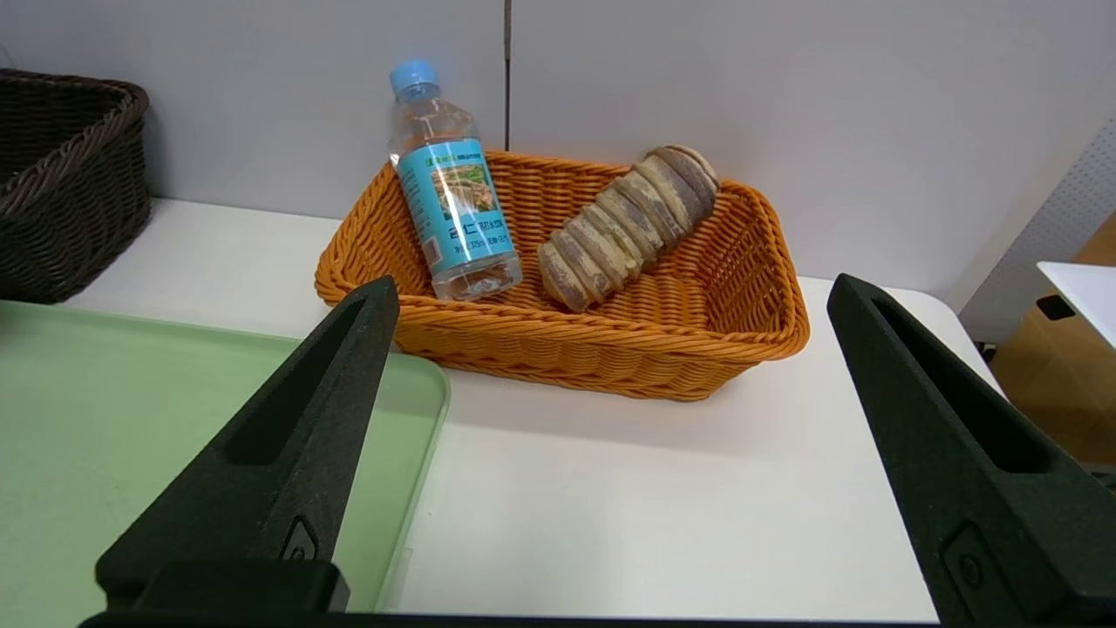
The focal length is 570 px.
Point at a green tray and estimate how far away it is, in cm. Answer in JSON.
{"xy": [125, 386], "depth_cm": 36.5}
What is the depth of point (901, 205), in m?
0.46
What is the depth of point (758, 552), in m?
0.32
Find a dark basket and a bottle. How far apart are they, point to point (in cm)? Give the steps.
Dark basket: pixel (75, 201), depth ≈ 39.4 cm
Bottle: pixel (439, 162), depth ≈ 38.1 cm
Offset across the image ≈ 26.0 cm
Depth offset = 39.4 − 38.1 = 1.3 cm
Distance = √(offset across the image² + depth offset²) = √(26.0² + 1.3²) = 26.0 cm
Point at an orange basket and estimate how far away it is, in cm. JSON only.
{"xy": [703, 350], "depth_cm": 30.9}
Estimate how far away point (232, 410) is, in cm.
35.9
